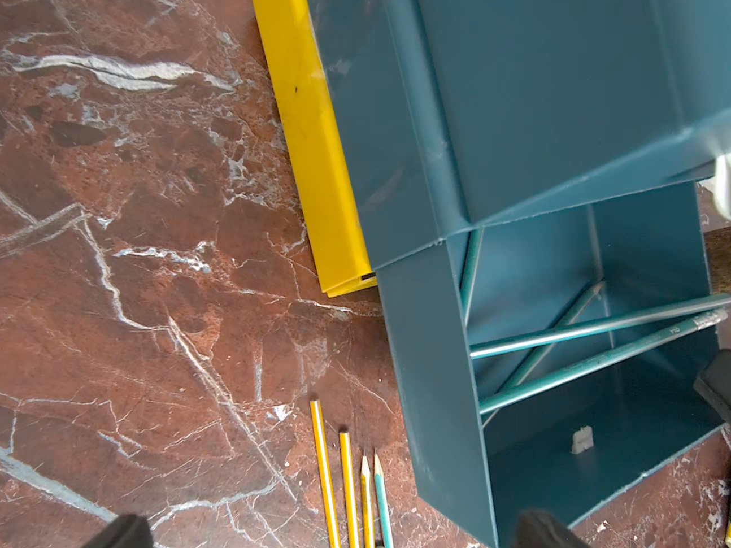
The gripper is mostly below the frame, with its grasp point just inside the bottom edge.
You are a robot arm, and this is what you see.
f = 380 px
**Hey, is the pulled-out teal drawer at <430, 404> within 4 centimeters of your fingertips right now? Reply YES or NO.**
NO

